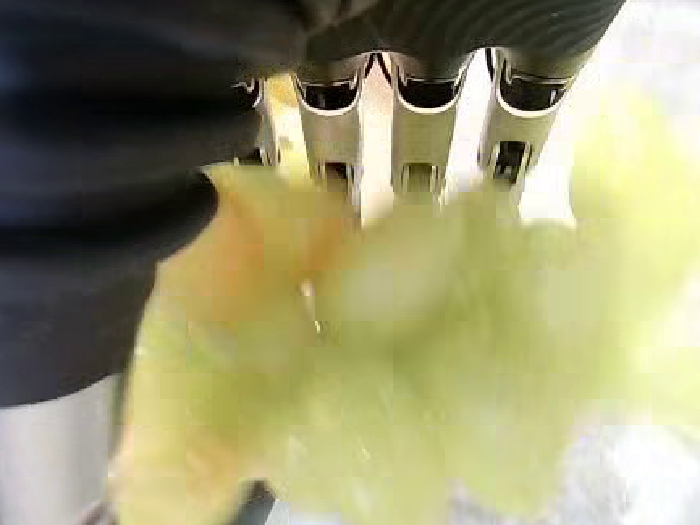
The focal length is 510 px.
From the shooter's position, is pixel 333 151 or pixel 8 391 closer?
pixel 8 391

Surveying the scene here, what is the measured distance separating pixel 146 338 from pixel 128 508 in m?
0.051

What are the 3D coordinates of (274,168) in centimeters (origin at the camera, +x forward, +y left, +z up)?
(14.8, 2.1, 2.6)

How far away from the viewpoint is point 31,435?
64 millimetres

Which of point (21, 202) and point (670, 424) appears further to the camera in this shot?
point (670, 424)

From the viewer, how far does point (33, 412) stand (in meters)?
0.062

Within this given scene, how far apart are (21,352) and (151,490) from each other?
113 millimetres

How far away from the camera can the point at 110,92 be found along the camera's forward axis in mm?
52

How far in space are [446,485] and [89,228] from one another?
0.135 meters

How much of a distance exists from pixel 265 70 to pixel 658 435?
7.37 inches

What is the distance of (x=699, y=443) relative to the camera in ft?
0.589

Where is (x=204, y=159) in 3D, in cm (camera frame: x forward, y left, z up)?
(6.6, 1.8, 1.2)

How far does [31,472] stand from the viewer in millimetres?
69

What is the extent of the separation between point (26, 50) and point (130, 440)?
135mm

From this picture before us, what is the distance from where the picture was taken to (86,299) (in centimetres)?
5.8

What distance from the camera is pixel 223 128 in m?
0.066

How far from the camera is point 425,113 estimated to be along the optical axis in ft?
0.433

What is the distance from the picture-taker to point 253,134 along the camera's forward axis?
73 mm

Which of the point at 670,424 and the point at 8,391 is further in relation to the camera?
the point at 670,424

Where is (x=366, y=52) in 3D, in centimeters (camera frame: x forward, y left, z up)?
(11.2, -0.3, 4.3)

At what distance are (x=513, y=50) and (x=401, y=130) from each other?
4.3 cm

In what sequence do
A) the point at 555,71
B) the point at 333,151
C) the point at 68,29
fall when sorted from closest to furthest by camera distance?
the point at 68,29, the point at 555,71, the point at 333,151

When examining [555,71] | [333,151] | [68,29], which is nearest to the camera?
[68,29]
